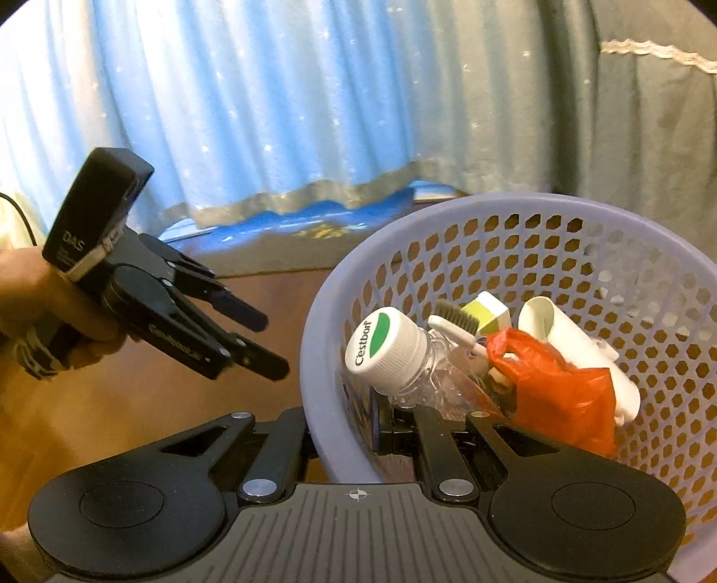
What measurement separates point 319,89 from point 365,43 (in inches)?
5.49

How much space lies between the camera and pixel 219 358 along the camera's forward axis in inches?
8.97

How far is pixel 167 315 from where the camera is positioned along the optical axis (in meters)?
0.216

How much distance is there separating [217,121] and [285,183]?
8.64 inches

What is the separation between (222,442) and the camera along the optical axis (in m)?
0.082

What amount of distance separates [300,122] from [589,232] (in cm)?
64.6

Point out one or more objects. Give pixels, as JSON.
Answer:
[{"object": "white tube", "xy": [578, 341]}, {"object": "toothbrush", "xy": [452, 318]}, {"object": "orange plastic bag", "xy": [555, 394]}]

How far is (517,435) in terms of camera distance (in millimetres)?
88

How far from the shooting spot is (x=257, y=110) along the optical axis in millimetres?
614

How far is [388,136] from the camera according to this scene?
0.631 metres

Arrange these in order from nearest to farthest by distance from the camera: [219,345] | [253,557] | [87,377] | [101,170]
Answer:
[253,557]
[101,170]
[219,345]
[87,377]

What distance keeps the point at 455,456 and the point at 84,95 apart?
3.547ft

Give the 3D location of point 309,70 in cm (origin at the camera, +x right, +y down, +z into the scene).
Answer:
(-4.5, -55.9, 55.2)

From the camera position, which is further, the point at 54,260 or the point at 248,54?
the point at 248,54

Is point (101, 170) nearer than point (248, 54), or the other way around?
point (101, 170)

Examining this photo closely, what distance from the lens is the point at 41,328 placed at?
0.204 m

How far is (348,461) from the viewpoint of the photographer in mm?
94

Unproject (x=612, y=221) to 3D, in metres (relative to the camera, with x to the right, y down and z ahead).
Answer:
(0.187, -0.088, 0.174)
